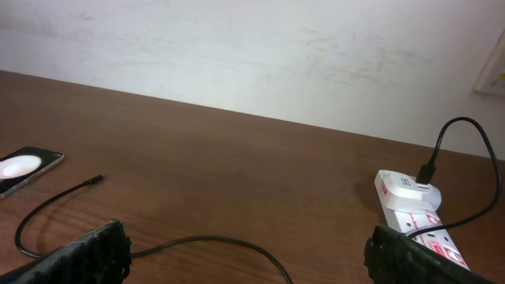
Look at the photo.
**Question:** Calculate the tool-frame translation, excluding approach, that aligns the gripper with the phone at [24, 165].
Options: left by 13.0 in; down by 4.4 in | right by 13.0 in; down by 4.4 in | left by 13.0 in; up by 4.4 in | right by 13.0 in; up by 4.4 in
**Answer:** left by 13.0 in; down by 4.4 in

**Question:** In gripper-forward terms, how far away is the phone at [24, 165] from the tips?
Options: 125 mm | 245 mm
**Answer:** 245 mm

